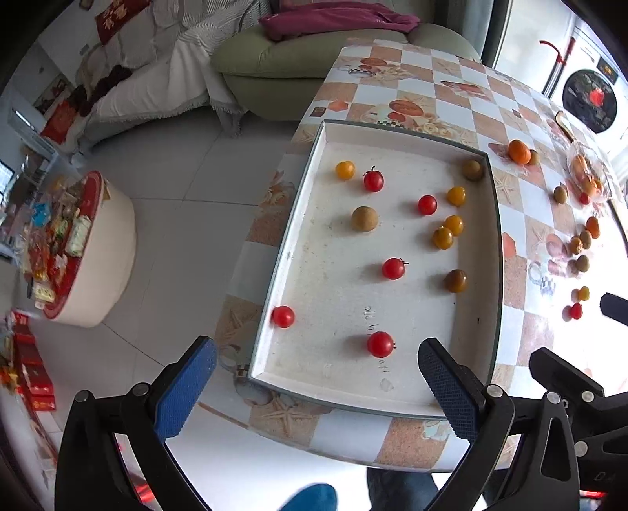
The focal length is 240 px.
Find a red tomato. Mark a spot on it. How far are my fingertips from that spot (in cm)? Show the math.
Where the fingertips would meet: at (316, 331), depth: about 13.1 cm
Red tomato: at (380, 344), depth: about 18.8 cm
Forward = object depth - fingertip depth = 18.8 - 13.1 = 5.7 cm
Right of the fingertips: about 5.3 cm
Down from the fingertips: about 2.8 cm
Total distance = sqrt(forward^2 + right^2 + down^2) = sqrt(5.7^2 + 5.3^2 + 2.8^2) = 8.3 cm
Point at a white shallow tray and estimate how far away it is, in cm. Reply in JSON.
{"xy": [310, 165], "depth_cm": 24.2}
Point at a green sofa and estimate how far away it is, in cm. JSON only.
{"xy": [275, 71], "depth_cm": 64.0}
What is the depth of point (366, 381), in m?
0.198
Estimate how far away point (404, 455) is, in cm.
17.2
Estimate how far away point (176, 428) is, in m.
0.060
